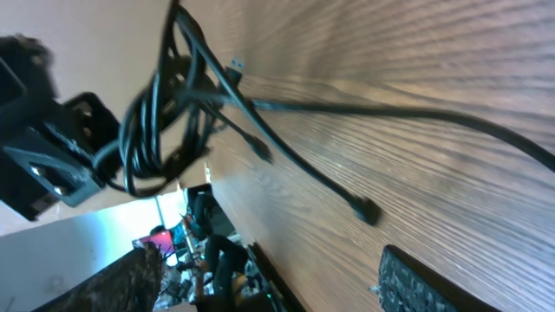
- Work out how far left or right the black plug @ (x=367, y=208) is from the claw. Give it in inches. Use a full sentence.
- The arm's lateral step to align the jaws with the black plug @ (x=367, y=208) is 3.3 inches to the right.
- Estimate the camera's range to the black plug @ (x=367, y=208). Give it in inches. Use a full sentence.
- The estimated depth of the black plug @ (x=367, y=208) from the camera is 10.1 inches.
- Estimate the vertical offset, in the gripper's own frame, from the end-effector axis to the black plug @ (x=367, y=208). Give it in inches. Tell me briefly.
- You'd move 3.2 inches down.
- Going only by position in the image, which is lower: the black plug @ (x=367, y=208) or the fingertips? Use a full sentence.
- The fingertips are lower in the image.
